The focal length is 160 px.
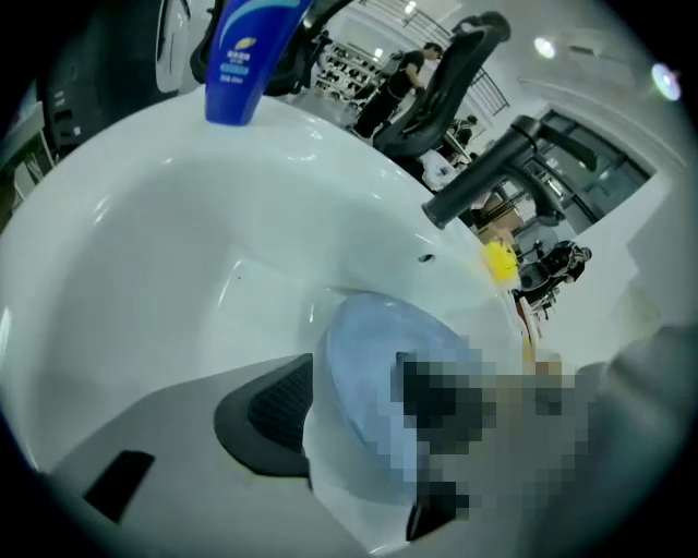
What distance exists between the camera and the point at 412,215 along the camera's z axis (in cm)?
18.5

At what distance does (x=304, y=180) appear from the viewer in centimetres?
12.6

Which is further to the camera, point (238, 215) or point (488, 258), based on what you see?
point (488, 258)

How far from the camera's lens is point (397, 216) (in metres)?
0.168

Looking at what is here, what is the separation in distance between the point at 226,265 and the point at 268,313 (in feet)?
0.215

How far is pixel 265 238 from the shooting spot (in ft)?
0.500

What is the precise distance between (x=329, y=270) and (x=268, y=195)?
0.104m

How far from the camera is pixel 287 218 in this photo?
0.477 ft

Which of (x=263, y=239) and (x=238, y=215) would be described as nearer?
(x=238, y=215)

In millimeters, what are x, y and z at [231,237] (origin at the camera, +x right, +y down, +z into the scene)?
(-117, -39, 137)

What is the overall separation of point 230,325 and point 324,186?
0.156 metres

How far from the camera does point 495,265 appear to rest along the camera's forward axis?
29.4 cm

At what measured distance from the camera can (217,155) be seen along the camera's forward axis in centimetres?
8.3

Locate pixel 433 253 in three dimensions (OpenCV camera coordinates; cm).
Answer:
(10.4, -3.0, 19.8)

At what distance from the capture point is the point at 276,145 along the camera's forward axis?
10.9cm

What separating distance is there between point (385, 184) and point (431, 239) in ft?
0.286
